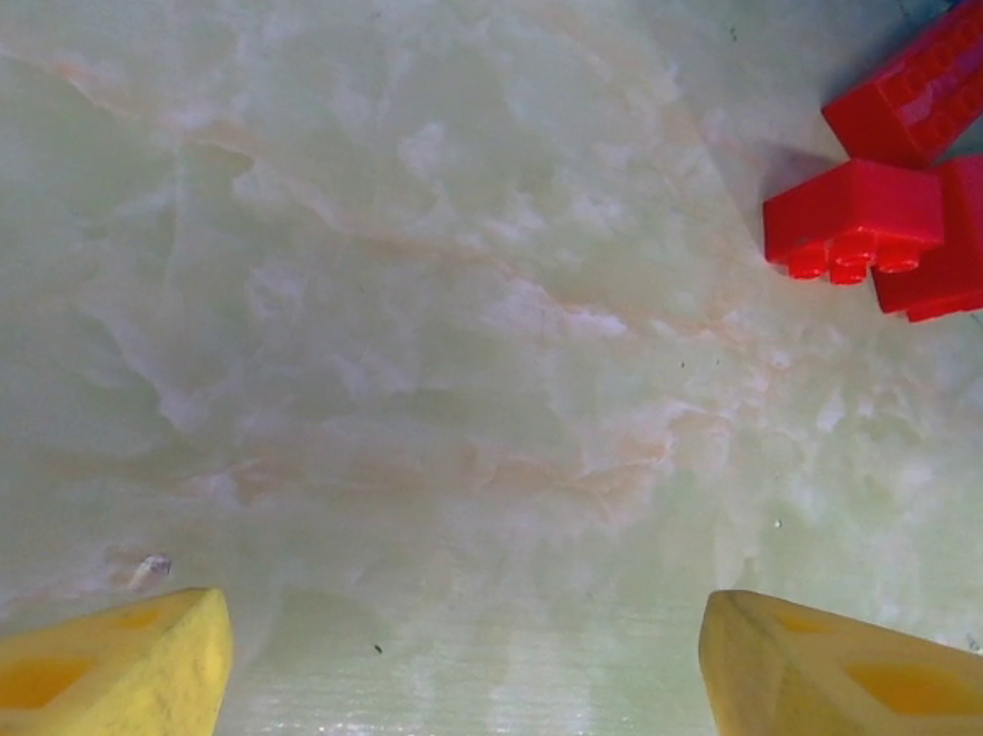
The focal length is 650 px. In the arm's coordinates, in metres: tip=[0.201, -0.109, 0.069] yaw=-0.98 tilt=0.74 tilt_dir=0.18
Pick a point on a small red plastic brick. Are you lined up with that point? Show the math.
Small red plastic brick: pixel (863, 216)
Spot straight below the gripper: (380, 546)
Offset right in the picture ≈ 0.116 m
Offset up in the picture ≈ 0.083 m
Picture right, in the arm's axes = (cos(yaw), sin(yaw)) = (cos(-0.98), sin(-0.98)) = (0.557, -0.830)
Picture up, in the arm's axes = (-sin(yaw), cos(yaw)) = (0.830, 0.557)
Move = offset right × picture right + offset up × picture up = 0.116 × (0.557, -0.830) + 0.083 × (0.830, 0.557) = (0.134, -0.050) m
New position = tip + move = (0.201, -0.109) + (0.134, -0.050) = (0.335, -0.159) m
Length of the move = √(0.134² + (-0.050)²) = 0.143 m
Lined up (within 0.02 m)? 0.143 ≥ 0.02, so no
